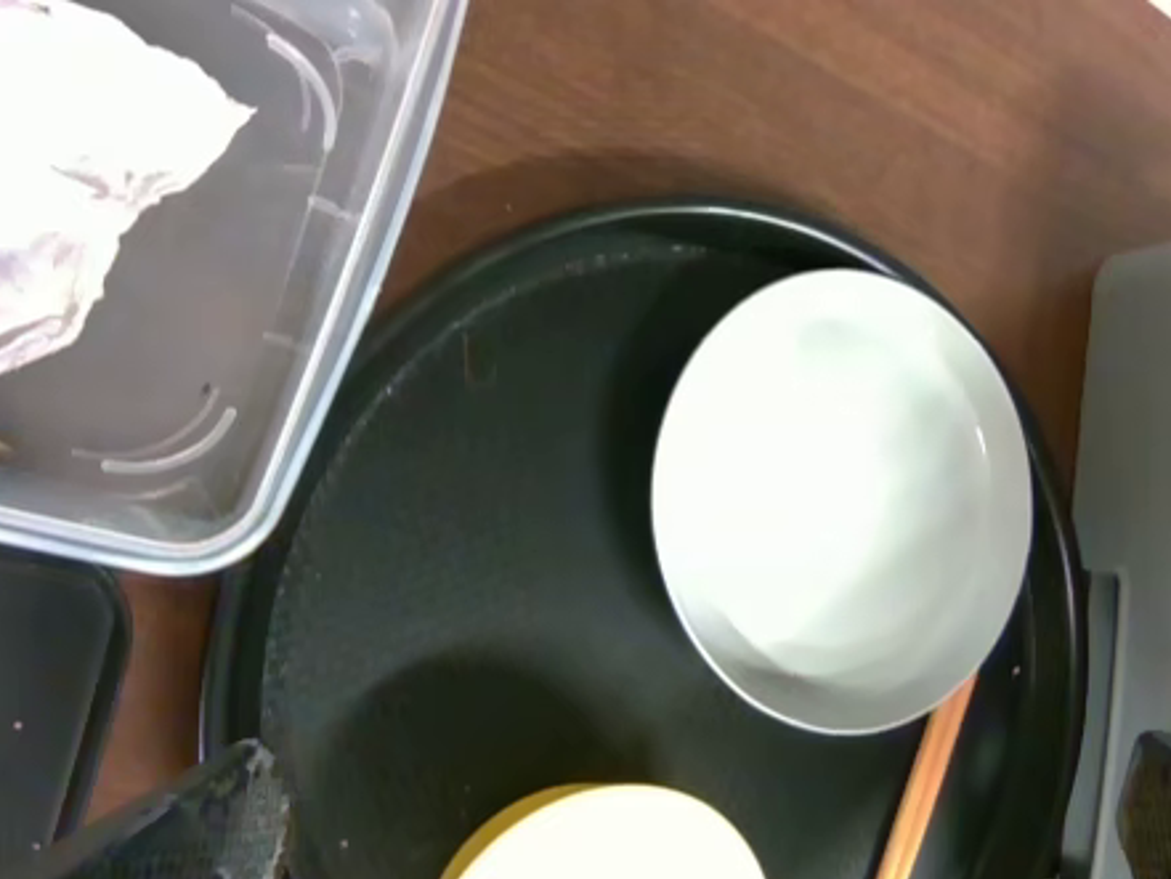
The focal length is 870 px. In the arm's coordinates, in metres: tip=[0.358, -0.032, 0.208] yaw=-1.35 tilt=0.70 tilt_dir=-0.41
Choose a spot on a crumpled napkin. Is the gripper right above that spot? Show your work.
Crumpled napkin: pixel (19, 134)
Spot straight below the gripper: (420, 630)
Offset right in the picture ≈ -0.111 m
Offset up in the picture ≈ 0.131 m
Picture right, in the arm's axes = (cos(yaw), sin(yaw)) = (cos(-1.35), sin(-1.35)) = (0.219, -0.976)
Picture up, in the arm's axes = (-sin(yaw), cos(yaw)) = (0.976, 0.219)
Move = offset right × picture right + offset up × picture up = -0.111 × (0.219, -0.976) + 0.131 × (0.976, 0.219) = (0.104, 0.137) m
New position = tip + move = (0.358, -0.032) + (0.104, 0.137) = (0.462, 0.105) m
Distance to move = √(0.104² + 0.137²) = 0.172 m
Lined up (within 0.02 m)? 0.172 ≥ 0.02, so no
